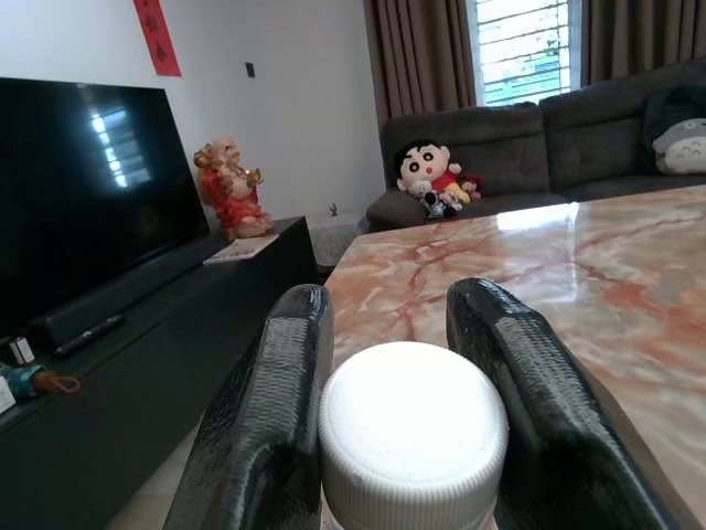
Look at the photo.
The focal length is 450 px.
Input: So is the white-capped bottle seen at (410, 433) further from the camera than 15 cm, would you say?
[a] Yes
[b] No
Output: [b]
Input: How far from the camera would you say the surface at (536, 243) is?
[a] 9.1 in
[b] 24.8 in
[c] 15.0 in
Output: [b]
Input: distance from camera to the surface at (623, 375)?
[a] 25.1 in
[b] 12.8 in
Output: [b]
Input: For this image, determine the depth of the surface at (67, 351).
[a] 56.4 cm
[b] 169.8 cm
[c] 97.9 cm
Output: [c]
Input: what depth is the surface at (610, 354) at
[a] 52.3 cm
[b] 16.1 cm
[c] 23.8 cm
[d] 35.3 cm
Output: [d]
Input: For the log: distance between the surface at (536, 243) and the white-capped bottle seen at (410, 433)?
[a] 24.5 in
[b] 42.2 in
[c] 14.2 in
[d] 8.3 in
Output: [a]
